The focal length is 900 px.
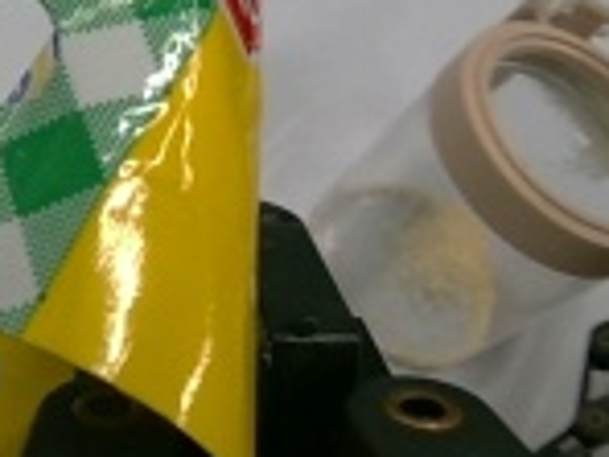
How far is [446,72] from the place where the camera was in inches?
10.96

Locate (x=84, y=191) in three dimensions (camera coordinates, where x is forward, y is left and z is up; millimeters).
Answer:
(76, 19, 3)

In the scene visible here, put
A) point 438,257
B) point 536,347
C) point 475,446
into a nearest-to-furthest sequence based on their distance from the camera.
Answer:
1. point 475,446
2. point 438,257
3. point 536,347

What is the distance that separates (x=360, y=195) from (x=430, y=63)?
0.126 metres

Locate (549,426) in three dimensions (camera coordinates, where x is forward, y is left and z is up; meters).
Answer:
(0.348, -0.087, -0.072)

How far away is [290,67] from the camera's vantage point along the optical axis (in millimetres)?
374

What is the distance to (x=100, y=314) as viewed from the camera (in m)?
0.073

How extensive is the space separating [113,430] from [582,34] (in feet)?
0.870

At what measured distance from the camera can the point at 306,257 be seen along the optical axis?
0.325 feet

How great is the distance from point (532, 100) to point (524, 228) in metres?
0.056

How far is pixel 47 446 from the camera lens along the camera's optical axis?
6.9cm

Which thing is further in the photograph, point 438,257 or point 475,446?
point 438,257

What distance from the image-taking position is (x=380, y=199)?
0.300 meters

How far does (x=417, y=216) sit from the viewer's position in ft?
0.935

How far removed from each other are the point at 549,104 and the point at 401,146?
1.93 inches

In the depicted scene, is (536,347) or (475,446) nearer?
(475,446)

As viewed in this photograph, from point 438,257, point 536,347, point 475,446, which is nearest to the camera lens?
point 475,446

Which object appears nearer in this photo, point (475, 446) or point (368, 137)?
point (475, 446)

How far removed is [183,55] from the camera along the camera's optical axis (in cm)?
7.9

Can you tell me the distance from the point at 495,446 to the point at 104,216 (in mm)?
37

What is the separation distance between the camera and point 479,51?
275 mm

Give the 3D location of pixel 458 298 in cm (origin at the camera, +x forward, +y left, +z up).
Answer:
(29.4, -4.6, -2.2)
